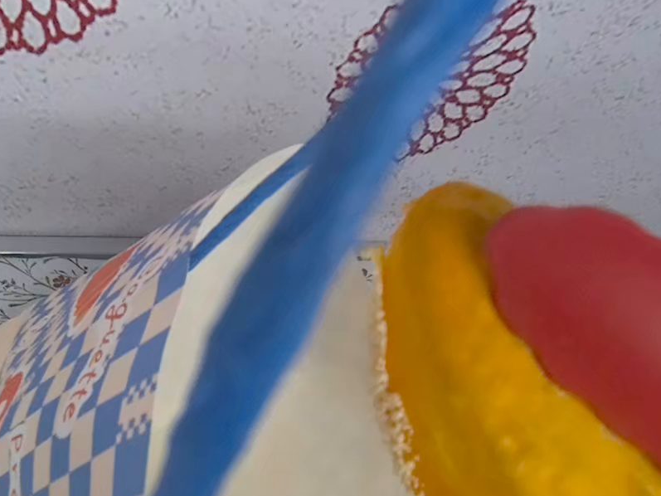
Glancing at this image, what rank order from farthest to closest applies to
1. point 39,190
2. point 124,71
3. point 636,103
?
point 636,103
point 39,190
point 124,71

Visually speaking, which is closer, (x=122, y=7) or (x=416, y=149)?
(x=122, y=7)

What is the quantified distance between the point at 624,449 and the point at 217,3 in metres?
0.397

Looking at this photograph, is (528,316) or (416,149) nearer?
(528,316)

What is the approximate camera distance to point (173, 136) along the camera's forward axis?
50.9 cm

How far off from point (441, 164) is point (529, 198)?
0.459 ft

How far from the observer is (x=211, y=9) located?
1.451ft

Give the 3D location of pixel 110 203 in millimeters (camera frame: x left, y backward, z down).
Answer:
(220, -536, -45)

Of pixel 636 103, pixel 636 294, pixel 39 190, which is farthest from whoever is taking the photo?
pixel 636 103

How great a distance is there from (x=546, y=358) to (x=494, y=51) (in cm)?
46.8

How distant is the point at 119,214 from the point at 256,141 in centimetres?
15.3

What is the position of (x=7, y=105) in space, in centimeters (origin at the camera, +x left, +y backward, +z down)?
(26.4, -42.6, -11.5)

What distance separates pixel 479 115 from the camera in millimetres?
621

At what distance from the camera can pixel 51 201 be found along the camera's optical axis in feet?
1.662

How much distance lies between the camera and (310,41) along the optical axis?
19.55 inches

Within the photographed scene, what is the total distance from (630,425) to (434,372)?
38mm

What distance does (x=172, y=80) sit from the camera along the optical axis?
0.472m

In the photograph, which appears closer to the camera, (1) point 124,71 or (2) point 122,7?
(2) point 122,7

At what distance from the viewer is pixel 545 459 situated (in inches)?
5.36

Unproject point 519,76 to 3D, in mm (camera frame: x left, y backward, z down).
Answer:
(-152, -601, -137)

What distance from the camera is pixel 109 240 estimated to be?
545 millimetres

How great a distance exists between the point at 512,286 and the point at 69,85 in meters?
0.405

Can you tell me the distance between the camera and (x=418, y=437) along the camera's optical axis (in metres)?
0.152
